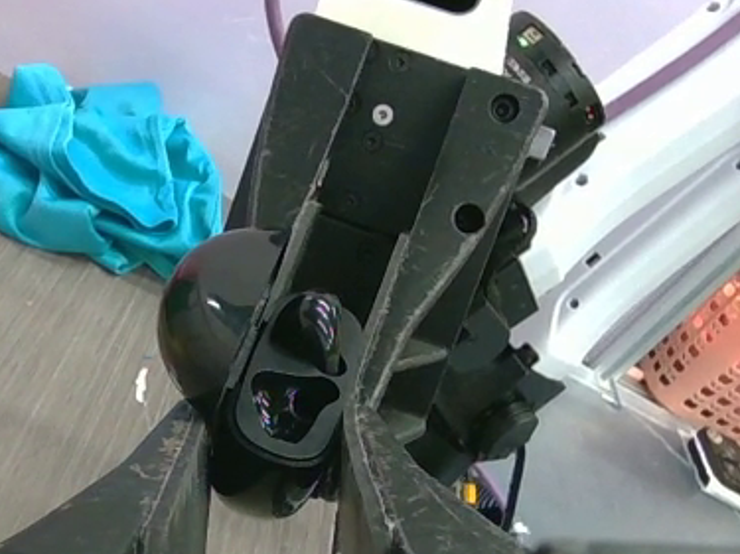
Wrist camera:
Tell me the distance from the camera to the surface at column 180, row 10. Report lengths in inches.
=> 27
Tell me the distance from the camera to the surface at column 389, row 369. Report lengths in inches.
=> 7
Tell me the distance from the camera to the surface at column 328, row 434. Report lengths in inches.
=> 5
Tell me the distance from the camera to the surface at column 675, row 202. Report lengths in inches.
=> 17
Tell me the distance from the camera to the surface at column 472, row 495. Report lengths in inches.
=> 23
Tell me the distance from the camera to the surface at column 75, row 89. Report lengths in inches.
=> 26
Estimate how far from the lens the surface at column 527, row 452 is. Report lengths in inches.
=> 27
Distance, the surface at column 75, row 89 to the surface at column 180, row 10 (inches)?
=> 5
